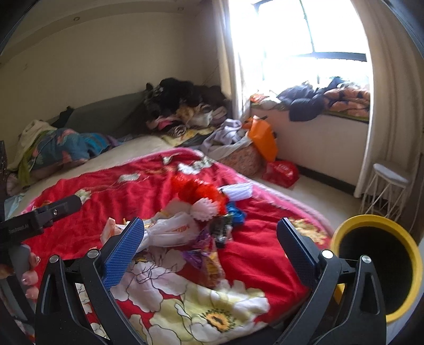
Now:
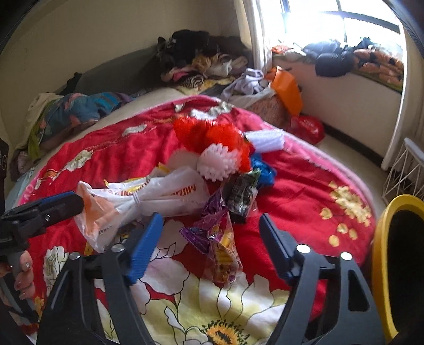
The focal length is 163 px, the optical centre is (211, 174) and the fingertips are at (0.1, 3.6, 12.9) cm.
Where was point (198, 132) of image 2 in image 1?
[189, 188]
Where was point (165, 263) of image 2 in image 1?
[172, 275]
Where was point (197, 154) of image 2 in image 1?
[189, 203]
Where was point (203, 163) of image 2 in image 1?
[195, 210]
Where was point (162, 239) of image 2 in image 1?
[166, 261]
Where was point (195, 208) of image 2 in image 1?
[189, 240]
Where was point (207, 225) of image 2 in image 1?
[201, 246]
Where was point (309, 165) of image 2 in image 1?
[272, 207]
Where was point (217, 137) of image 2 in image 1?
[204, 193]
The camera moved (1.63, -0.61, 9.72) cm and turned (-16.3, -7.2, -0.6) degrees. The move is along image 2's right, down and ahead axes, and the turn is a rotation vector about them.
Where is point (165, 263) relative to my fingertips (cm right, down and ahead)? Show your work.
Match in image 1: (172, 275)
Lens distortion: too large to triangulate
Depth by eye ≈ 14.8 cm
Right of the camera ≈ -4.8 cm
Down from the camera ≈ 9.3 cm
From the fingertips = (right, down, depth) − fingertips = (-4.8, 9.3, 14.8) − (0.1, 3.6, 12.9) = (-4.9, 5.7, 1.9) cm
Between the fingers? no
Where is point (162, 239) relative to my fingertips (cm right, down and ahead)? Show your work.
Match in image 1: (166, 261)
Lens distortion: too large to triangulate
Depth by eye ≈ 18.6 cm
Right of the camera ≈ -6.1 cm
Down from the camera ≈ 8.1 cm
From the fingertips = (right, down, depth) − fingertips = (-6.1, 8.1, 18.6) − (0.1, 3.6, 12.9) = (-6.2, 4.5, 5.7) cm
Between the fingers? no
